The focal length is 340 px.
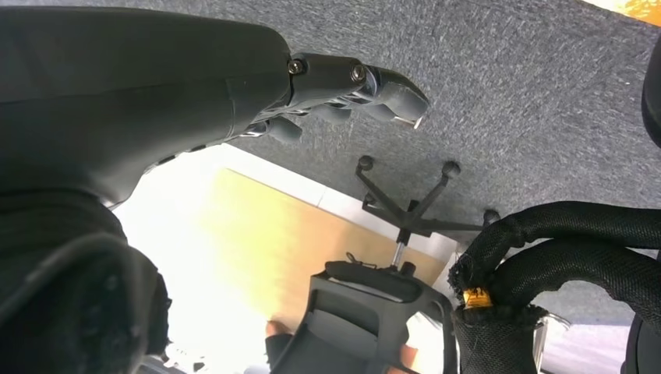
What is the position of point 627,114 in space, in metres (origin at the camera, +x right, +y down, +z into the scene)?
(0.681, -0.162, 0.766)

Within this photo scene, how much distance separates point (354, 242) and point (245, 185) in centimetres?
63.1

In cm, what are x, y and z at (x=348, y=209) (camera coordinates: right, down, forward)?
(8.4, 12.8, 168.6)

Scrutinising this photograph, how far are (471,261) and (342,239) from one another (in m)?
1.594

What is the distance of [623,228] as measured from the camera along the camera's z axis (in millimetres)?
117

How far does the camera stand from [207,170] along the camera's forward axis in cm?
172.4

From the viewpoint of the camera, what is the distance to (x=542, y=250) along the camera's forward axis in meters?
0.125

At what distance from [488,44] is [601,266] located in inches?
29.49

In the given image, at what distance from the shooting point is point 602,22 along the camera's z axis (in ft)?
2.065

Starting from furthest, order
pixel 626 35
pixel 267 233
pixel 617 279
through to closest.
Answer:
pixel 267 233 > pixel 626 35 > pixel 617 279

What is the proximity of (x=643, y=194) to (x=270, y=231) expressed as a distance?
143.6cm

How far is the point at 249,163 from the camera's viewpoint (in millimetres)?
1723

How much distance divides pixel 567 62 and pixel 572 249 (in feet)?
2.546

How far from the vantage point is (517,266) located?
0.417 feet

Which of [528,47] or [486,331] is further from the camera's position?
[528,47]

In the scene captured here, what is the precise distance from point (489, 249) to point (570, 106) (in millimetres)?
860

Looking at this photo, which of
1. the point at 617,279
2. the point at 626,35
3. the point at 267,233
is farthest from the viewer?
the point at 267,233

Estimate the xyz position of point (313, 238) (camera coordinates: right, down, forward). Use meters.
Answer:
(-0.088, 0.272, 1.704)

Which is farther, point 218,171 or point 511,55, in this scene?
point 218,171

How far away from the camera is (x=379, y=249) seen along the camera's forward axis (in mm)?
1709

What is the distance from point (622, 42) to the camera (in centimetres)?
64.6

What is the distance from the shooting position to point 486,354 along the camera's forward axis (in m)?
0.119

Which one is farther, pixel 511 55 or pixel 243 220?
pixel 243 220
